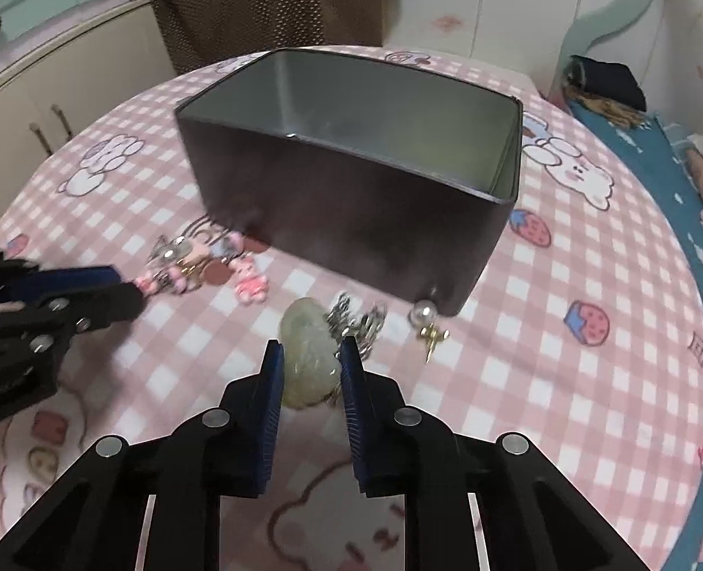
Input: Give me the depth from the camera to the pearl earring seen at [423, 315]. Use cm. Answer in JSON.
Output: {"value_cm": 14.7}
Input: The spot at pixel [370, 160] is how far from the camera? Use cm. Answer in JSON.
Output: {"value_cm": 10.6}
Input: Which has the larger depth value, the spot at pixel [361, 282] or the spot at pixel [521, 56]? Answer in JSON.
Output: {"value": "spot at pixel [521, 56]"}
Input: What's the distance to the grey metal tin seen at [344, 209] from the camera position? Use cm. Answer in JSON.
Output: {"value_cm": 12.9}
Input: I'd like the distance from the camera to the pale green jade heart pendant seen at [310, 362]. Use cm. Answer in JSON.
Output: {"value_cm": 12.3}
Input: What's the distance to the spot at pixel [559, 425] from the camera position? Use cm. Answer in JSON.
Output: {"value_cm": 12.5}
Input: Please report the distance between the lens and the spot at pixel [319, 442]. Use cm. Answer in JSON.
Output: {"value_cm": 12.1}
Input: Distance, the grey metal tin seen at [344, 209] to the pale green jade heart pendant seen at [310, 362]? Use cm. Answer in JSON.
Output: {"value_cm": 5.8}
